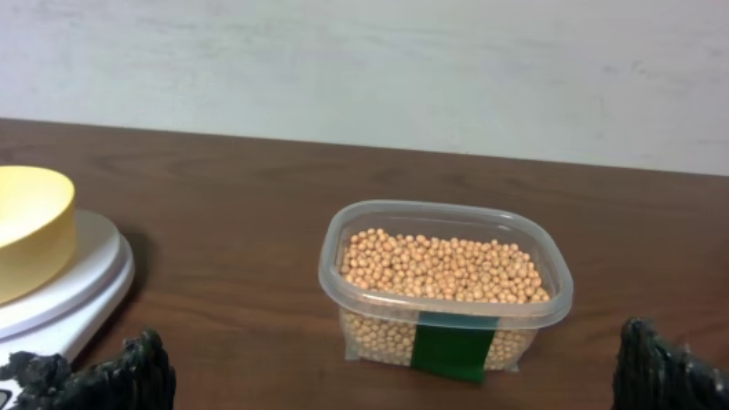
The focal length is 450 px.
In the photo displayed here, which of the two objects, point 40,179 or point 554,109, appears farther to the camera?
point 554,109

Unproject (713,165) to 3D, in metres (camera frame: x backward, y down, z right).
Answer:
(-0.601, -0.055, 0.489)

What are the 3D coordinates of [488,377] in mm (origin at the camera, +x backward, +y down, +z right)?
(-289, 115, 82)

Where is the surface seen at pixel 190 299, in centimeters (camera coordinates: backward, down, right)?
(-34.5, 7.2, -13.2)

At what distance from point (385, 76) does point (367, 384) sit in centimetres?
40.0

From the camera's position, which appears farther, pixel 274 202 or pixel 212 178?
pixel 212 178

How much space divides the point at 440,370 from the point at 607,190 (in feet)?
1.232

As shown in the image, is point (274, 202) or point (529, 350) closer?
point (529, 350)

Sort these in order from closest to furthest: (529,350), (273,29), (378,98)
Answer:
(529,350) < (273,29) < (378,98)

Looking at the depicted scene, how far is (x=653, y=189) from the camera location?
0.547 meters

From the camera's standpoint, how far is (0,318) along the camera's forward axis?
27.2 cm

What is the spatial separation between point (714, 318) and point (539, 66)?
34.4 centimetres

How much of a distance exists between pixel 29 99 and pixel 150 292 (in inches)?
16.57

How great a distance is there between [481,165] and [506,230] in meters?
0.259

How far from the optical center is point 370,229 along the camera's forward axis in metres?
0.336

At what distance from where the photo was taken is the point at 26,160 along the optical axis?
534 mm

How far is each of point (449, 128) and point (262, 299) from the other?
362 mm

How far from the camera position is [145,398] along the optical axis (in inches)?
3.48

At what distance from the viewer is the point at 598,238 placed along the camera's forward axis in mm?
439

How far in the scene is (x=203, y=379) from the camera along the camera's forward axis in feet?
0.929

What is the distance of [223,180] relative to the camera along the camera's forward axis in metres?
0.513

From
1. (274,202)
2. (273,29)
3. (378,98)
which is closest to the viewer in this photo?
(274,202)

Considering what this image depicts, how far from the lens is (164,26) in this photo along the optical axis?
1.803 feet
